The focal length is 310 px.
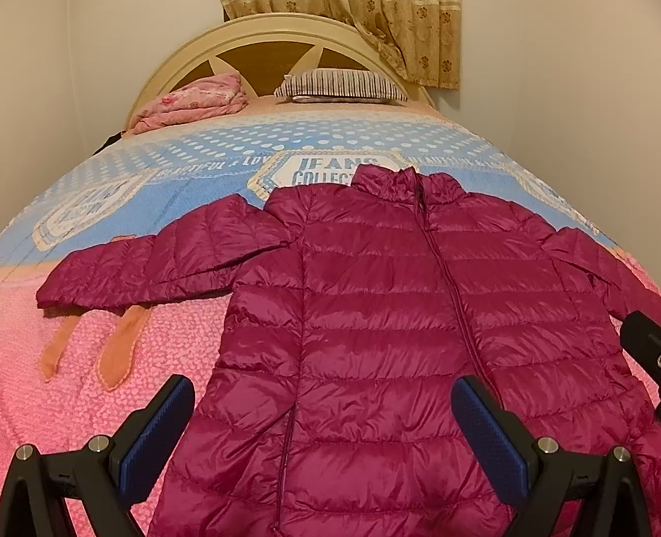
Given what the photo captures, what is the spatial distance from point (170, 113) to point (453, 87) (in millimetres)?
1609

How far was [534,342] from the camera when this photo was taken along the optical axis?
0.804ft

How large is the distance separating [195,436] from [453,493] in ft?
0.58

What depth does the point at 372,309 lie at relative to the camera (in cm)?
27.8

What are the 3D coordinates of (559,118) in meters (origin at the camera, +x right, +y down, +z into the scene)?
(1.278, -0.863, 1.237)

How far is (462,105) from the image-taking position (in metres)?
1.70

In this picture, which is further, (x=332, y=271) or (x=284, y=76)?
(x=284, y=76)

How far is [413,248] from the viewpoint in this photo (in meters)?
0.37

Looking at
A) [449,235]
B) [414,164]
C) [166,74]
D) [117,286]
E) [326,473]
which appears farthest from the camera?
[166,74]

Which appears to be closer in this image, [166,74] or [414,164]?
[414,164]

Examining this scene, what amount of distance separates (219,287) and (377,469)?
231 millimetres

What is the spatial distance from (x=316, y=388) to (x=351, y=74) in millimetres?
1572

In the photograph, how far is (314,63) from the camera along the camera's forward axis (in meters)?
1.50

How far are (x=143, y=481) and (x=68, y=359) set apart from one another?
285 millimetres

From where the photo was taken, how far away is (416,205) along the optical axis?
44.9 cm

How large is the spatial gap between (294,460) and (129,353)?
188 mm

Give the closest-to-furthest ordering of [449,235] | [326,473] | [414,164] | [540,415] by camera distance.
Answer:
[326,473]
[540,415]
[449,235]
[414,164]

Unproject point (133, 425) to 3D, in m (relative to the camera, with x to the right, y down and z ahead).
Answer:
(-0.056, 0.043, 0.066)

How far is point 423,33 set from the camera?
136.2 cm

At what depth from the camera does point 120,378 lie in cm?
21.6

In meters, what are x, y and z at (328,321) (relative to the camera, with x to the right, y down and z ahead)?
(-0.001, 0.045, 0.265)

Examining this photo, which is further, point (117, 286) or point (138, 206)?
point (138, 206)

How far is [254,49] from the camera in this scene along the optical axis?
1.42 meters
